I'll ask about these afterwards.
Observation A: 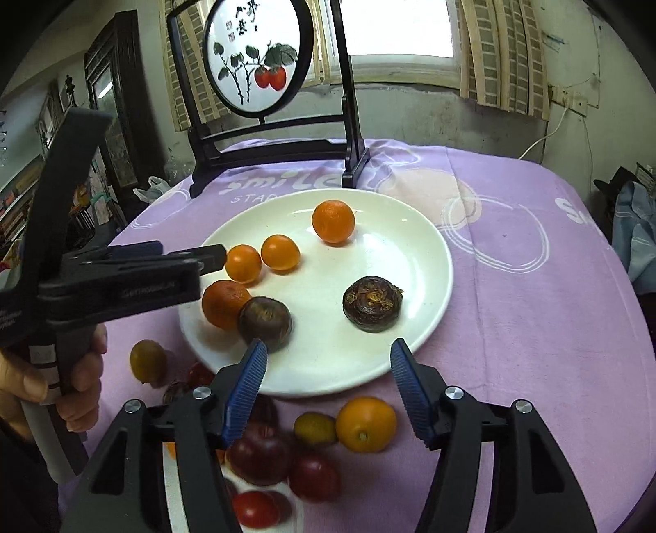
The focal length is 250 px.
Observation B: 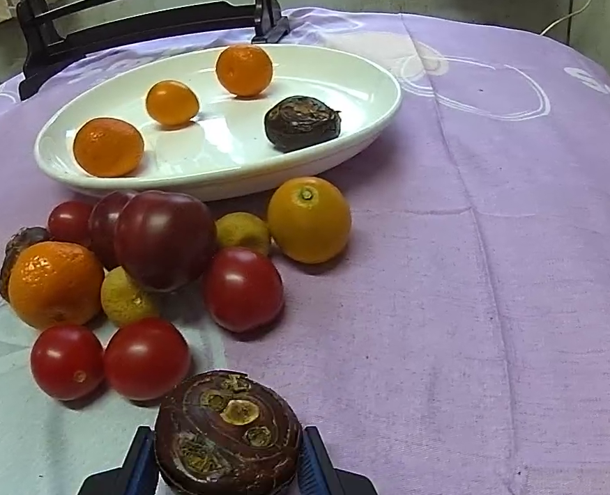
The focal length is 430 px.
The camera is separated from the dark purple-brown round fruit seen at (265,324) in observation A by 17.7 cm.
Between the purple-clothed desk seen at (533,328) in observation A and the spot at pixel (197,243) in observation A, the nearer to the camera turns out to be the purple-clothed desk seen at (533,328) in observation A.
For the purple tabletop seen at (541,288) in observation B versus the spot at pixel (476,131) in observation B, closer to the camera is the purple tabletop seen at (541,288) in observation B.
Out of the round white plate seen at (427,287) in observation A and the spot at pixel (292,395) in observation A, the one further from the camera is the round white plate seen at (427,287) in observation A.
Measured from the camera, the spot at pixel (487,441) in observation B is 12.7 cm away.
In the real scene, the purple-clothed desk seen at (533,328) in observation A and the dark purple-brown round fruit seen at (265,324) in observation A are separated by 22.6 cm, point to point.
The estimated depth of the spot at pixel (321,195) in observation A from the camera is 30.9 cm.
